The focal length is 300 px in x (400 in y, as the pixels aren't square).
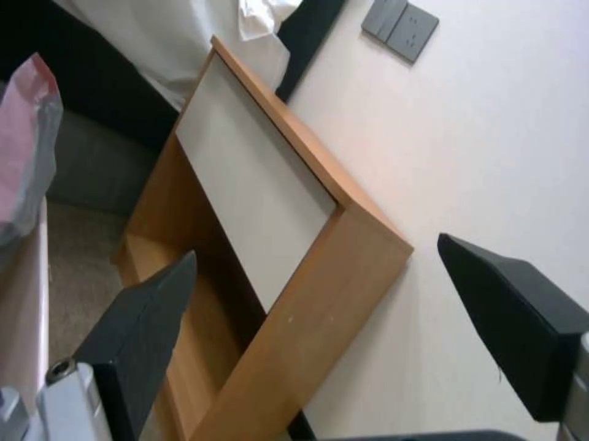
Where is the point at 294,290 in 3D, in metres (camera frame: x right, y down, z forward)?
(-0.002, 0.070, 0.406)

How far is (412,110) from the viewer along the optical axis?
0.667 meters

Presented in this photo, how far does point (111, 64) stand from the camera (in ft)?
1.824

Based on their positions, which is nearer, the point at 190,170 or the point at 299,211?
the point at 299,211

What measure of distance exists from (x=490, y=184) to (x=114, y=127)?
761mm

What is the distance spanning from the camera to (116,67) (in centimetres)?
56.3

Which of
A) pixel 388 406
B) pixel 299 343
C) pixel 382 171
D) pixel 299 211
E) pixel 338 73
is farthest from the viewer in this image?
pixel 338 73

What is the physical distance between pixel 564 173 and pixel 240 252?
1.765ft

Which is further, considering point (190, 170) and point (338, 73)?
point (338, 73)

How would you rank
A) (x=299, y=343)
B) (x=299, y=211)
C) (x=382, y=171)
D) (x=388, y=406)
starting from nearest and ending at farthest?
(x=299, y=211) < (x=299, y=343) < (x=388, y=406) < (x=382, y=171)

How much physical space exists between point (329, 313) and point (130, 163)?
551 millimetres

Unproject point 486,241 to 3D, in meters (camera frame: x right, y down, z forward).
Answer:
(0.350, 0.028, 0.543)

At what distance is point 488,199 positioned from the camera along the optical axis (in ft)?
1.805

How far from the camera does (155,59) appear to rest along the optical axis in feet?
1.923

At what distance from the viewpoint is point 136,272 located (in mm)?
639

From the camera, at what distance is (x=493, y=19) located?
596mm

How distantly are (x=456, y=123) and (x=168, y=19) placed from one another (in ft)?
1.928

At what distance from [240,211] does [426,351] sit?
1.336ft

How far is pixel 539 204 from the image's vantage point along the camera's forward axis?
50.3 cm

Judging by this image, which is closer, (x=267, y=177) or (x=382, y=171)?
(x=267, y=177)

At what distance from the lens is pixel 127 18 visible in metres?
0.519

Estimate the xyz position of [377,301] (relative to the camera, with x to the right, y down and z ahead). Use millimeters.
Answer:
(174, 127, 631)

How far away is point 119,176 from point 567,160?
2.996 ft
